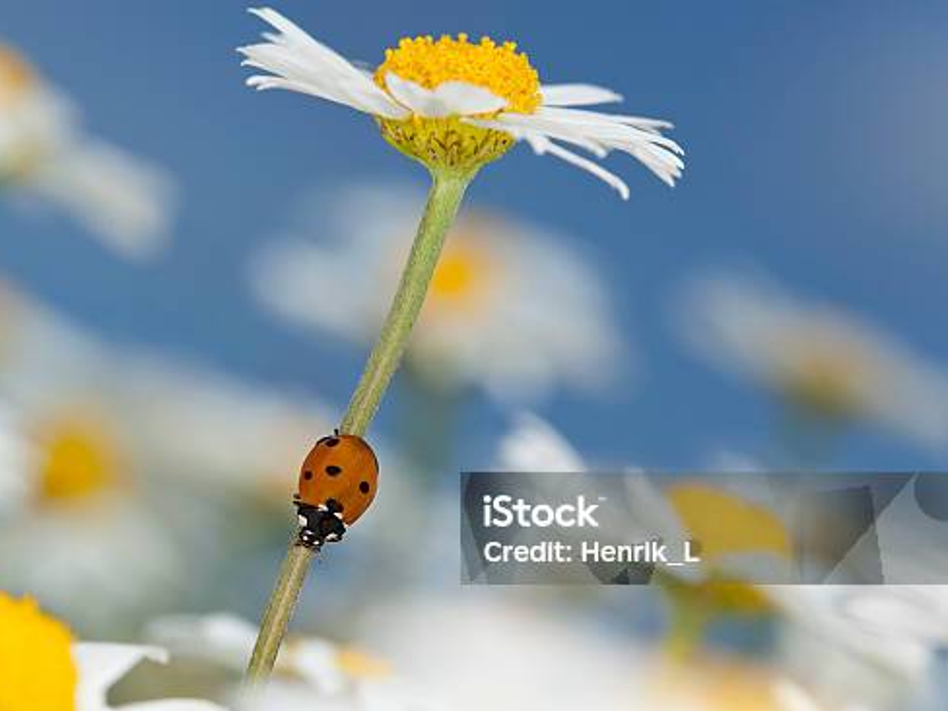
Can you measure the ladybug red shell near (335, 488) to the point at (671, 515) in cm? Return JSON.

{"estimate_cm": 5.5}

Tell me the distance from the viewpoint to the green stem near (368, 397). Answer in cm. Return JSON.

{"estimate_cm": 18.6}

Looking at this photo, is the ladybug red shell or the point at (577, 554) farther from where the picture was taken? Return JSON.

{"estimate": "point at (577, 554)"}

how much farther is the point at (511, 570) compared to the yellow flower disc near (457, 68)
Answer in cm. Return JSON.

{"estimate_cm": 4.7}

